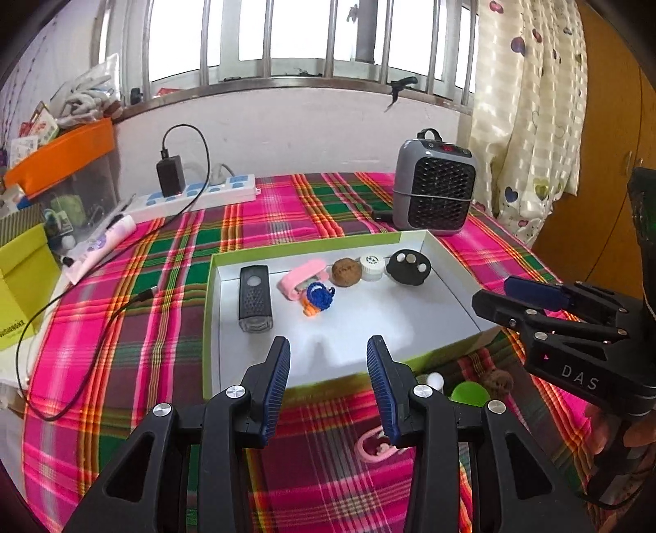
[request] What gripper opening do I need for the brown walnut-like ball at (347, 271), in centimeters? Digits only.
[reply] 2.9
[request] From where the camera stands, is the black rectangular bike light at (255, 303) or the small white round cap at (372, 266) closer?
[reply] black rectangular bike light
